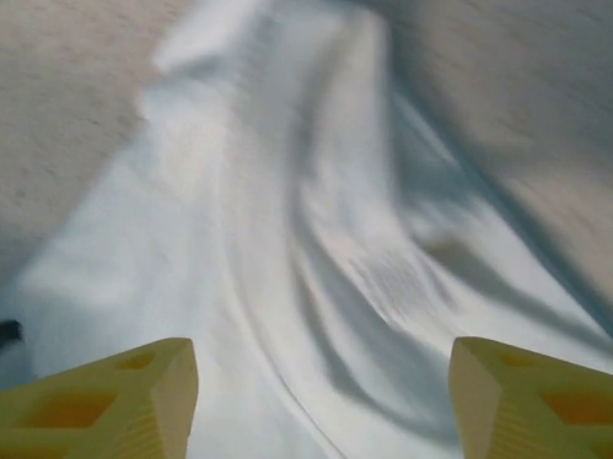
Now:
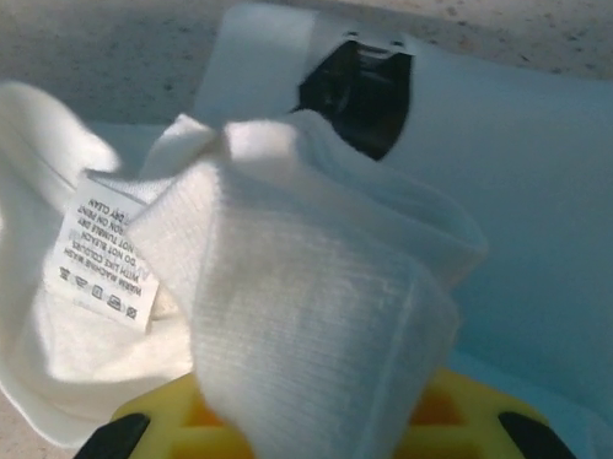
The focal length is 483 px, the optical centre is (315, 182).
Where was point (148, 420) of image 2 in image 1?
on the gripper
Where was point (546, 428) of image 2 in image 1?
on the gripper
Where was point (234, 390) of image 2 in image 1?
moved
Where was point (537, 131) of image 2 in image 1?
hidden
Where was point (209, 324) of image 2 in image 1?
moved
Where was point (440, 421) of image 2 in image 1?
on the gripper
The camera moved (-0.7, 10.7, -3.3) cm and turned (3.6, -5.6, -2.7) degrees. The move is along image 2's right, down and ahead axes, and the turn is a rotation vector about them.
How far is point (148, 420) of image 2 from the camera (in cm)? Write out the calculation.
In image 1: it moves with the camera, so can't triangulate
Depth by eye ~ 6.2 cm
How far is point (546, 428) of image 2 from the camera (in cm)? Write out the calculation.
In image 1: it moves with the camera, so can't triangulate
Depth by eye ~ 6.0 cm
